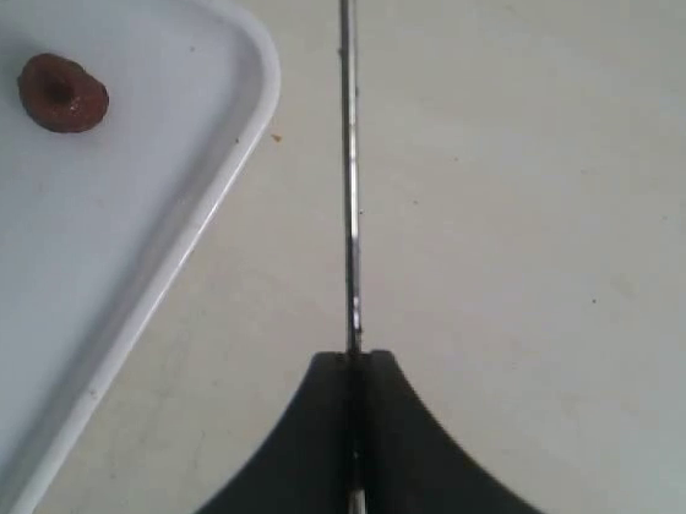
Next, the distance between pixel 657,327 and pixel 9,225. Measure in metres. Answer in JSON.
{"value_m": 0.24}
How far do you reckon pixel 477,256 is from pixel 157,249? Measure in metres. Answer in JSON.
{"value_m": 0.12}
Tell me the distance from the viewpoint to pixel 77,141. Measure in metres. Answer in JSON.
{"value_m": 0.23}
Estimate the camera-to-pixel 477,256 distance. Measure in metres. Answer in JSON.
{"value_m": 0.22}
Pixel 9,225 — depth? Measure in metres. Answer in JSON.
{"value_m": 0.23}
